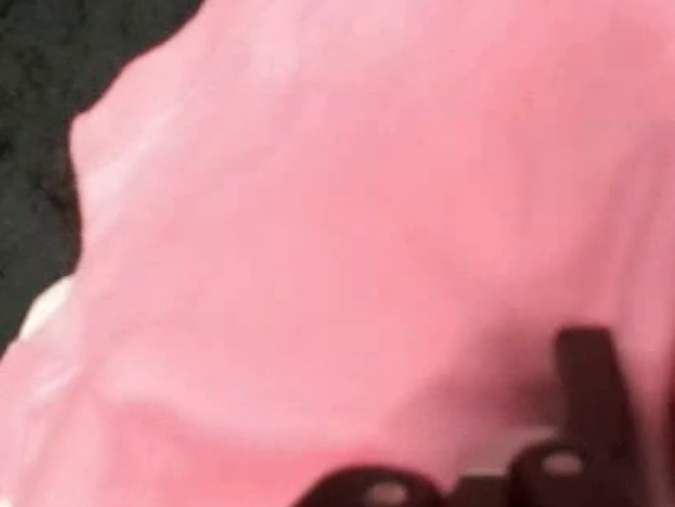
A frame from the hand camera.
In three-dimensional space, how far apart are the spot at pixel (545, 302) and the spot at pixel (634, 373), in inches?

About 0.6 inches, straight-line.

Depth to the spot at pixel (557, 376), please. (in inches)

I'd say 6.2 inches.

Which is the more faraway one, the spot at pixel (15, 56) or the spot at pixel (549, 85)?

The spot at pixel (15, 56) is farther.

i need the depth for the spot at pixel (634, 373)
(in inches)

It's 6.0 inches away.

